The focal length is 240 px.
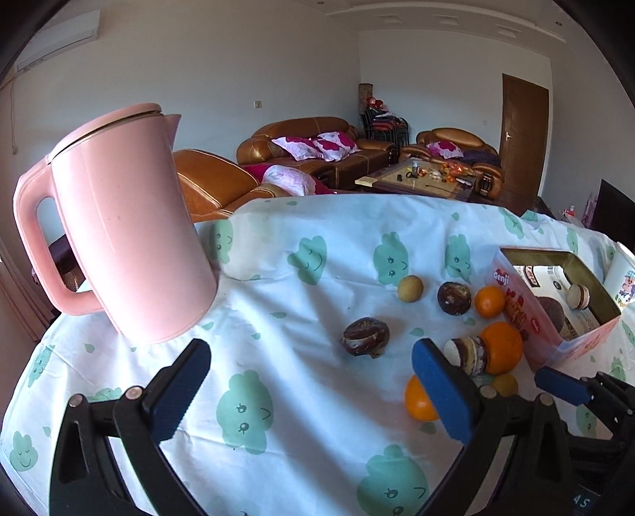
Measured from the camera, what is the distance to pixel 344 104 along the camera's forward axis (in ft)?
11.021

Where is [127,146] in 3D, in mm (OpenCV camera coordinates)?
(-139, -94, 126)

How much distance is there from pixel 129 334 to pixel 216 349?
4.24 inches

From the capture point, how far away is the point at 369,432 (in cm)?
13.3

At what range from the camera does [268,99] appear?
2.300 m

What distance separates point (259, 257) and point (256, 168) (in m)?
1.179

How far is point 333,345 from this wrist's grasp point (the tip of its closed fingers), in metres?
0.069

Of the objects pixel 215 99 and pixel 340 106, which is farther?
pixel 340 106

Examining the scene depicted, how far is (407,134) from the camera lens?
3.581m

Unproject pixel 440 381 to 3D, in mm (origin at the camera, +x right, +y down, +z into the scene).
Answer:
(49, 41, 75)

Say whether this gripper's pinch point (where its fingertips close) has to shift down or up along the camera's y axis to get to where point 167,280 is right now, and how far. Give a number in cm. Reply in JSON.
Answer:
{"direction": "up", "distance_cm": 2.7}

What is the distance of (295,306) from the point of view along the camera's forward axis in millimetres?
225

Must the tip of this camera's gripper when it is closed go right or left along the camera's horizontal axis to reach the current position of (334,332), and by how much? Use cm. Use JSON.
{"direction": "right", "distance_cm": 2.1}

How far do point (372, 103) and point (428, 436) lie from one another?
14.812ft

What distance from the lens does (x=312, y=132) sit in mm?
2655

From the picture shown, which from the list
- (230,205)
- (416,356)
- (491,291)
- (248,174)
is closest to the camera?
(416,356)

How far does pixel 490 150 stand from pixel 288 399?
13.760 feet

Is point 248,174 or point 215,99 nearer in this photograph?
point 248,174

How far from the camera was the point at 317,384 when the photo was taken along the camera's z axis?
0.536 ft

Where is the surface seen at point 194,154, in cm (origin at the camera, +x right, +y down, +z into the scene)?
(-58.0, -58.4, 101.9)

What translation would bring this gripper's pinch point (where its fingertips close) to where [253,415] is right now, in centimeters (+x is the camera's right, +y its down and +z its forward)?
(-4.0, 6.7, 1.6)

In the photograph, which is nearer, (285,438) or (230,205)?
(285,438)

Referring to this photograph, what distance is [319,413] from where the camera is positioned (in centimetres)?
14.7

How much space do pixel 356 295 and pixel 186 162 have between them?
1123 mm

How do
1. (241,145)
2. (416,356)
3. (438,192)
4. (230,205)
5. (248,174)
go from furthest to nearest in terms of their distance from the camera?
(241,145), (438,192), (248,174), (230,205), (416,356)

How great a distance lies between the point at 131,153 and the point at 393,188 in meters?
1.586

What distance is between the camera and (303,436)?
13.4cm
